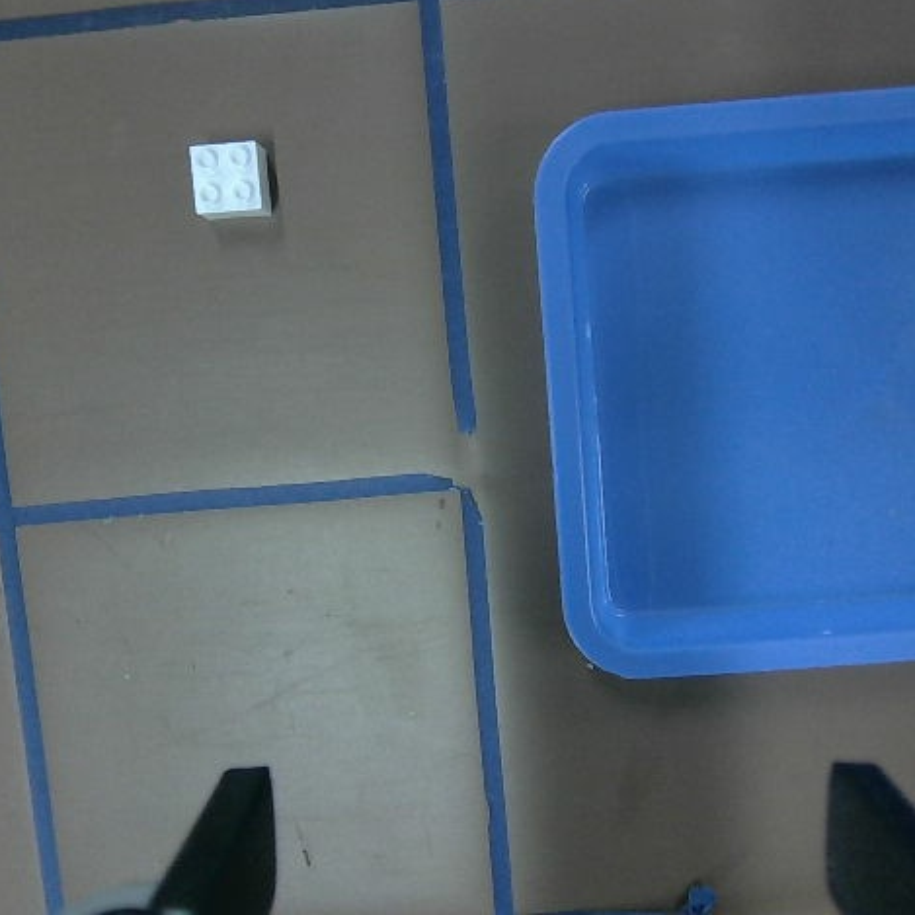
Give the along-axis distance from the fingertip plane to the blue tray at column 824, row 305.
Approximately 300 mm.
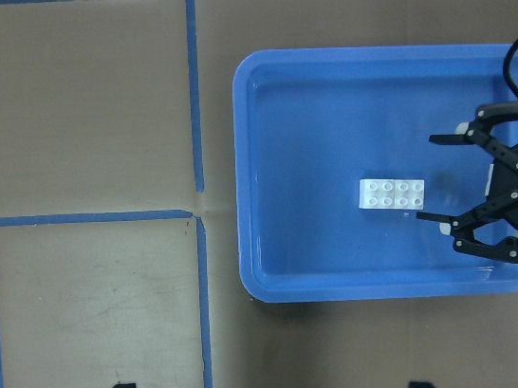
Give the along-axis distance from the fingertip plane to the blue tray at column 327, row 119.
Approximately 348 mm.
